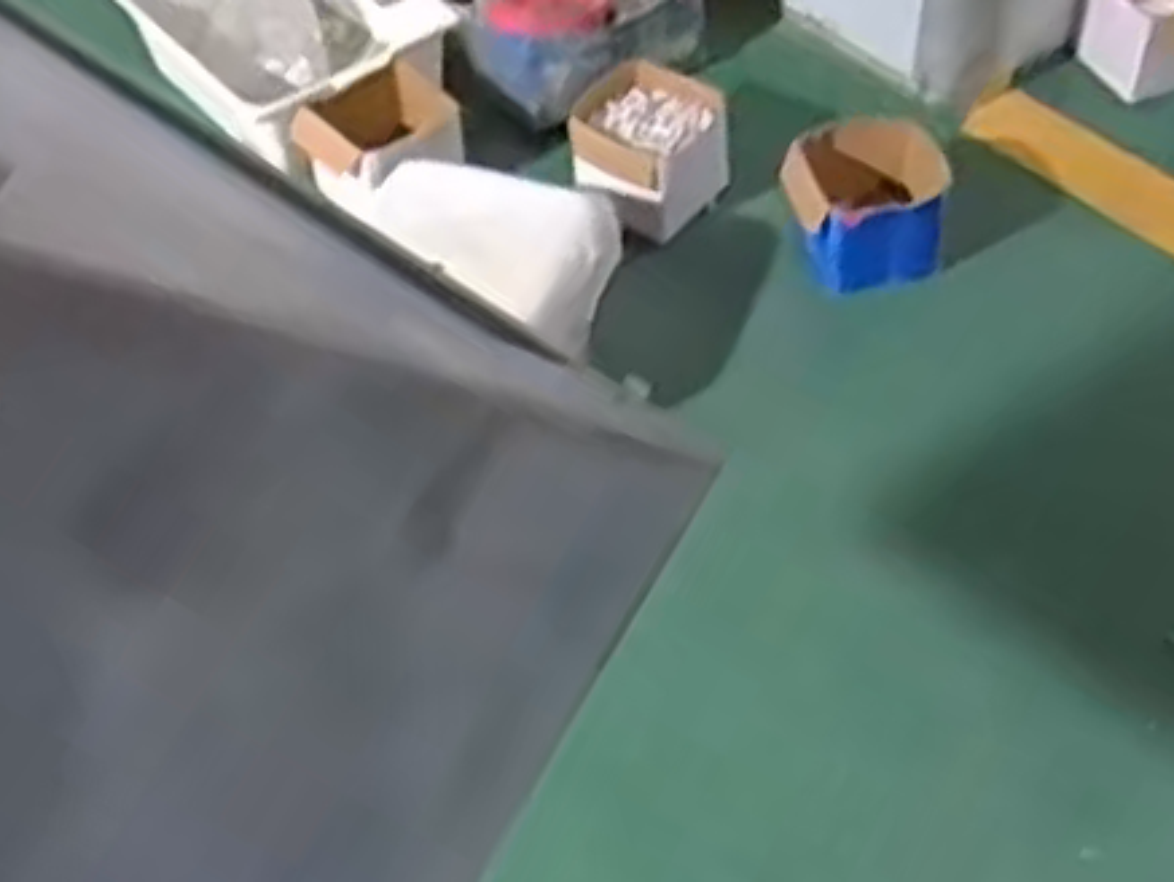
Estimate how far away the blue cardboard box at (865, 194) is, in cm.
161.2
